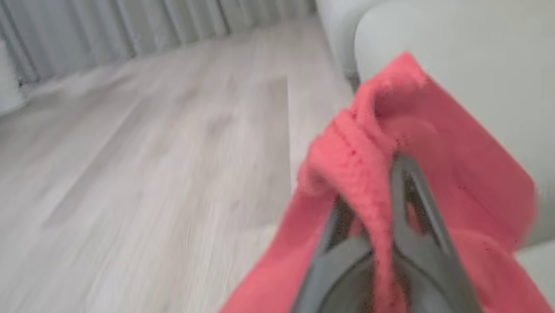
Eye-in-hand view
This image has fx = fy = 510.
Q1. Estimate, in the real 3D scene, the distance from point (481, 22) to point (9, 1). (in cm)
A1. around 333.0 centimeters

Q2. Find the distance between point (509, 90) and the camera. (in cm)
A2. around 65.2 centimeters

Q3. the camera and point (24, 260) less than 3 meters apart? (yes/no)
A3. yes

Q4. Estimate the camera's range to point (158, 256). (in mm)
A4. around 1277 millimeters

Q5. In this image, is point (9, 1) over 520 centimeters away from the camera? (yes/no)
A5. no

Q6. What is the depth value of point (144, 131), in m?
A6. around 2.141 meters

